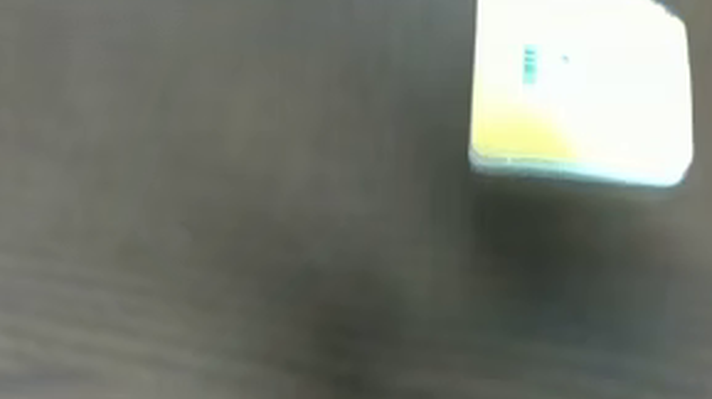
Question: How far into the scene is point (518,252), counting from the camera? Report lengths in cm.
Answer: approximately 27.6 cm

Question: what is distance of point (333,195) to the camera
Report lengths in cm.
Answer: approximately 29.0 cm

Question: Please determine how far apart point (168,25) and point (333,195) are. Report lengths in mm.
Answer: approximately 97 mm

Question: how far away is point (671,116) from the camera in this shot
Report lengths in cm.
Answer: approximately 28.2 cm

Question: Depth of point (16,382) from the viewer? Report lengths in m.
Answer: approximately 0.273 m

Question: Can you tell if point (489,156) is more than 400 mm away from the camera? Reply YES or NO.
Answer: NO

